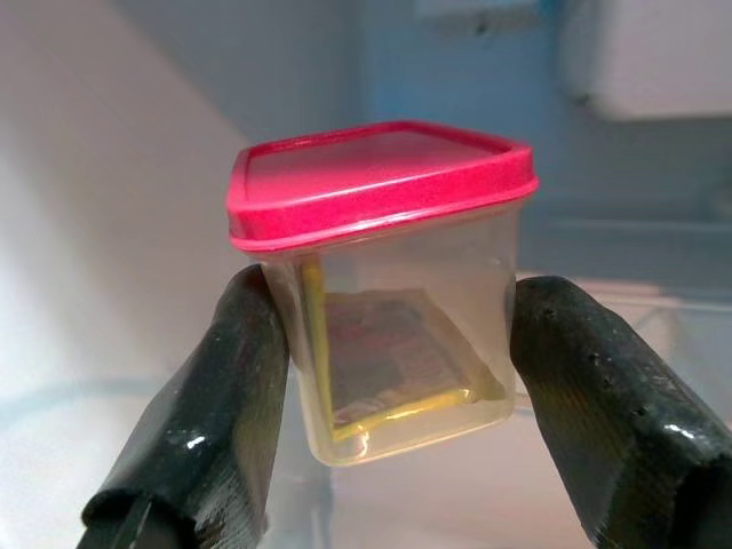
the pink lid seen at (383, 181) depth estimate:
7.6 centimeters.
